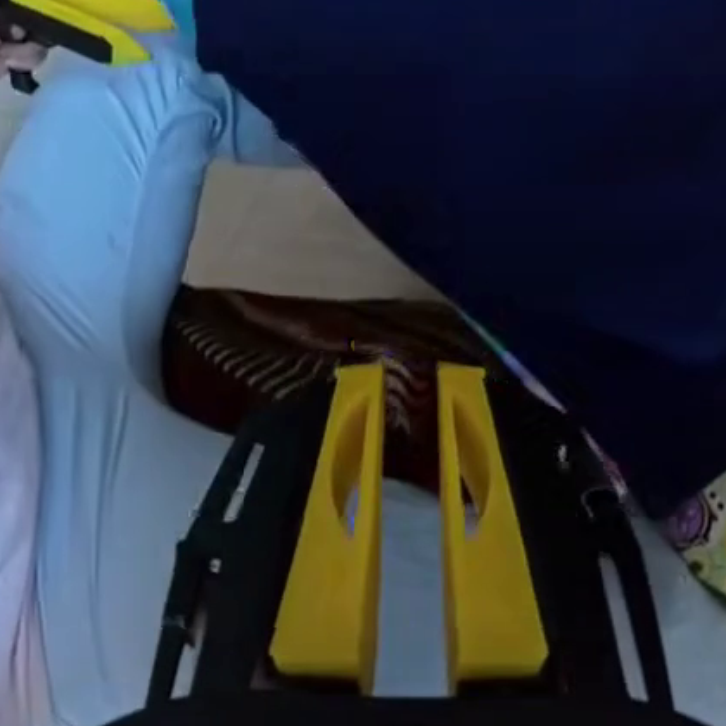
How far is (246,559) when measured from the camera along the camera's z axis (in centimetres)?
7.3

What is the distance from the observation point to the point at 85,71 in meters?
0.389

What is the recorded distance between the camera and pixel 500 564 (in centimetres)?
6.9

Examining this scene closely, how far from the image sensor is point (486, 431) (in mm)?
93

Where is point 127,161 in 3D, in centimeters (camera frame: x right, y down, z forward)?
(-20.9, -17.5, 38.0)

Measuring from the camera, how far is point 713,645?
159mm

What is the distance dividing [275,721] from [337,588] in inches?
0.93

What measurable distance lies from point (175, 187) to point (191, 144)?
4.8 centimetres

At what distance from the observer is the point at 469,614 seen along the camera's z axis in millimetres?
63

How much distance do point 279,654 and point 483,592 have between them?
31 mm

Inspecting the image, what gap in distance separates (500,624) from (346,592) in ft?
0.075

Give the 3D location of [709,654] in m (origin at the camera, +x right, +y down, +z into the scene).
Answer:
(0.152, 0.131, 0.158)

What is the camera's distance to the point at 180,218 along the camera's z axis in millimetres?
406

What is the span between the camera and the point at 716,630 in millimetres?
162

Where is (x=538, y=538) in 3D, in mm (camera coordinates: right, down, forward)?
(28, 28, 72)

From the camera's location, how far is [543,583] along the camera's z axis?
0.216 ft
